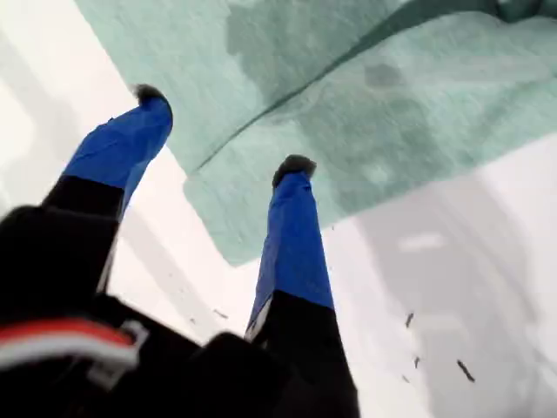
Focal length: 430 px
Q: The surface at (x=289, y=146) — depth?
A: 28.3 centimeters.
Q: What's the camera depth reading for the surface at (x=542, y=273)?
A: About 25.3 centimeters.
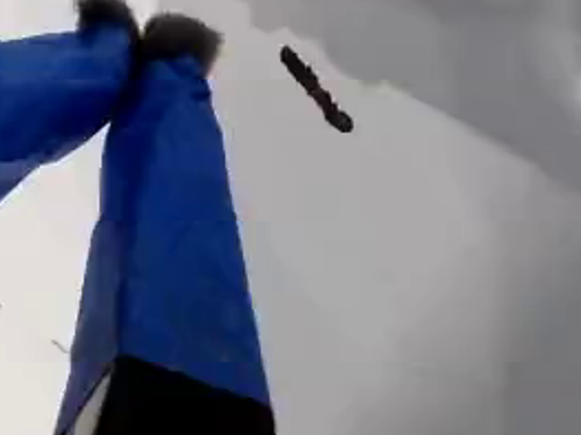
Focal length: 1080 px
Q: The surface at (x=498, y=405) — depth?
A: 19.0 centimeters.
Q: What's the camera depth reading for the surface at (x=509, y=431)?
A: About 19.0 centimeters.
